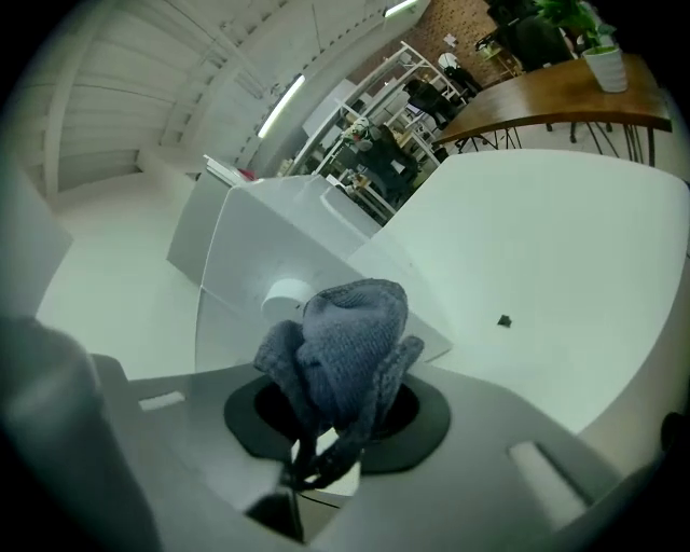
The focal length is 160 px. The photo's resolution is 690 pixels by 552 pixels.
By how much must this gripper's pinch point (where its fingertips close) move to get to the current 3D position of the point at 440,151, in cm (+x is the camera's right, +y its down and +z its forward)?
(122.1, -157.6, 148.7)

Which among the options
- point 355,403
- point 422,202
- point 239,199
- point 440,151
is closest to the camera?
point 355,403

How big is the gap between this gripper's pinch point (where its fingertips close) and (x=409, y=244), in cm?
34.3

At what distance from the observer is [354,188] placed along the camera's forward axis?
7.326ft

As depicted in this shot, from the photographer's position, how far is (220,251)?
0.331 ft

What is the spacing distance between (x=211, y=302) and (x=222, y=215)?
0.088 meters

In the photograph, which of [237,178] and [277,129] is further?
[277,129]

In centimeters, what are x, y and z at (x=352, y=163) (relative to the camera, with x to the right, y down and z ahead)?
(12.7, -167.1, 222.2)

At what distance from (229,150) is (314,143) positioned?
149.1 cm

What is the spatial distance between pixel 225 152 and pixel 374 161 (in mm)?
2490

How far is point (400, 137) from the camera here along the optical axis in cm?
156.3

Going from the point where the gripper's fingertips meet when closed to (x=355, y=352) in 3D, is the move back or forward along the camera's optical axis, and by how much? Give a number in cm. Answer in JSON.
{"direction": "back", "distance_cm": 4.4}

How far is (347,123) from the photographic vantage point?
7.585 feet

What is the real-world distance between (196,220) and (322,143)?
3.014 m

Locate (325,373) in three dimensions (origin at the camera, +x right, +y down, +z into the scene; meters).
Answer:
(-0.008, 0.042, 0.061)

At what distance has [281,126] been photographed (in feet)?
8.100

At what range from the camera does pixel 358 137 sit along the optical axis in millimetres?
1294

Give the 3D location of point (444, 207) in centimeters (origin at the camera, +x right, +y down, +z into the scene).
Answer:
(23.5, -15.1, 33.0)

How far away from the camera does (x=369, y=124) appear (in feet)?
4.044

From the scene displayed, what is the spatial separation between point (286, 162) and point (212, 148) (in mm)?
1222

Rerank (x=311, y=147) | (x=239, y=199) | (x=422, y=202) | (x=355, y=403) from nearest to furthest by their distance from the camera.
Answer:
1. (x=355, y=403)
2. (x=239, y=199)
3. (x=422, y=202)
4. (x=311, y=147)

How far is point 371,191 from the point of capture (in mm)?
1876

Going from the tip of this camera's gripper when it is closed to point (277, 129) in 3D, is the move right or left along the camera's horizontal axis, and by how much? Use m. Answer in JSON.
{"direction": "left", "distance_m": 1.298}

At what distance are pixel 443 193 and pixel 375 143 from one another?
147.7 cm

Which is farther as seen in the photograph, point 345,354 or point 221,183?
point 221,183

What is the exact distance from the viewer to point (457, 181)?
0.336m

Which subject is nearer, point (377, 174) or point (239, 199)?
point (239, 199)
